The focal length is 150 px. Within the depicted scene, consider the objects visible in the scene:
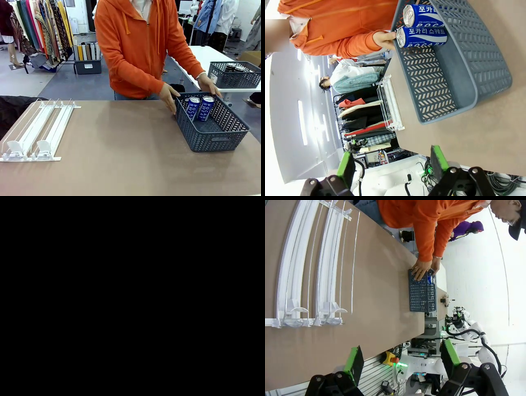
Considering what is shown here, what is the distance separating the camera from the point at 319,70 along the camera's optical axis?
4467mm

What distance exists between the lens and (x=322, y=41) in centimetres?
55.3

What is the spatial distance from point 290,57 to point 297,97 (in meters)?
0.983

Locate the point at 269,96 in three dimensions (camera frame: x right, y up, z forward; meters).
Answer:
(-2.292, 0.079, 1.977)

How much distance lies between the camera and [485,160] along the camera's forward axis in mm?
322

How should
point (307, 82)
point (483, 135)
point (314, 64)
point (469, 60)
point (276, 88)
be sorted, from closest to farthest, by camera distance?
point (469, 60) → point (483, 135) → point (276, 88) → point (307, 82) → point (314, 64)

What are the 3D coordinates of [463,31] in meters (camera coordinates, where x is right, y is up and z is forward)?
(0.115, 0.117, 0.213)

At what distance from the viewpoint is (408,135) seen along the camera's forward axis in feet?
3.285

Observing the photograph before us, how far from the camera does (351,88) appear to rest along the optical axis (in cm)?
200.8

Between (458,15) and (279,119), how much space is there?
121.80 inches

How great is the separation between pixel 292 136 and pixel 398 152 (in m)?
2.554

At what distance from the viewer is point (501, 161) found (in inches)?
10.41

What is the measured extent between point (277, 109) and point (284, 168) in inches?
43.88

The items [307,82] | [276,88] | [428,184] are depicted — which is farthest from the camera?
[307,82]

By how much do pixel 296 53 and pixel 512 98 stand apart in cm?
418.9

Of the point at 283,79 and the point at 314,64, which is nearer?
the point at 283,79

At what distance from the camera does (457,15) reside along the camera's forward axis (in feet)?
0.739

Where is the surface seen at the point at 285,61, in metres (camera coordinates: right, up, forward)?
(-2.501, 0.891, 2.589)

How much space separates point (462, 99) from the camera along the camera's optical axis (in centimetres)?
38.5

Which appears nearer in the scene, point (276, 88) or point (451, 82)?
point (451, 82)

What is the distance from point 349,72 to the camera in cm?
184.3

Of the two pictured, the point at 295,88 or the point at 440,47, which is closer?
the point at 440,47

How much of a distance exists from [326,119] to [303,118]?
1463 mm
